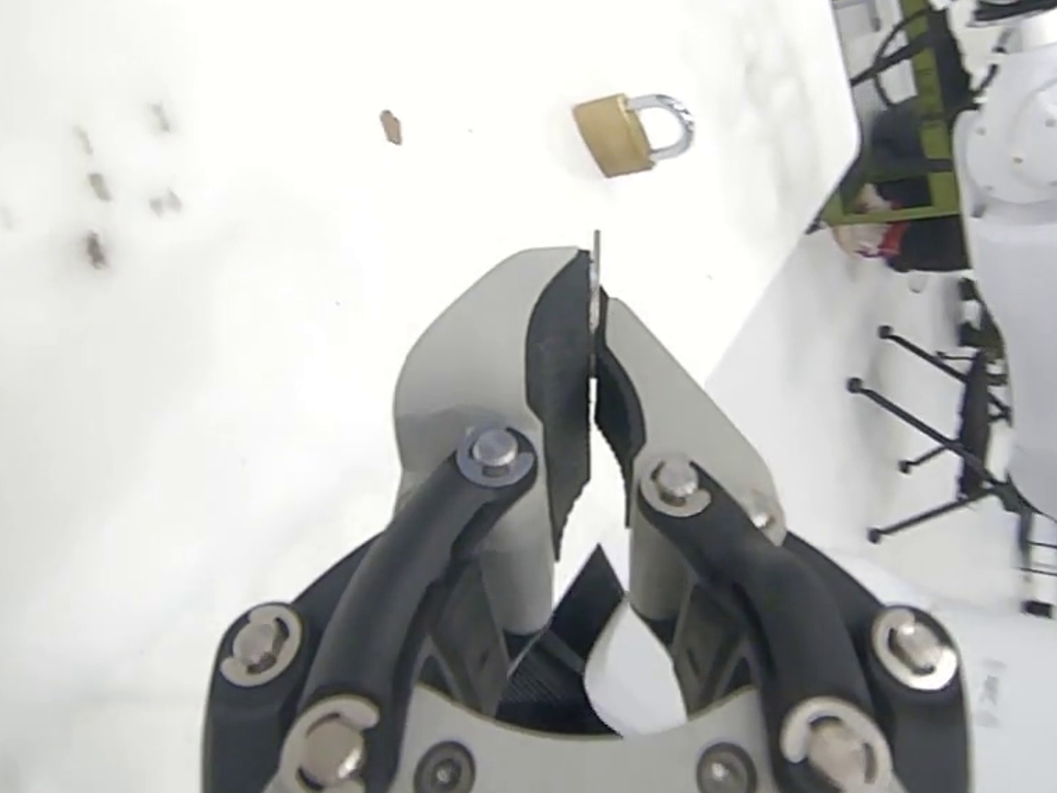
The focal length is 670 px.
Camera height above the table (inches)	9.2
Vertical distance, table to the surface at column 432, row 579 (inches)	6.7
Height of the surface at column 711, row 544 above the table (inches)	7.6
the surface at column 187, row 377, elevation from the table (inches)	0.0
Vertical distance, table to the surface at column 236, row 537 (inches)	0.0
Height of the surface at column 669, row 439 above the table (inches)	7.2
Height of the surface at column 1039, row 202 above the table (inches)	7.4
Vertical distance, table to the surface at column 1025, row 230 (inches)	7.0
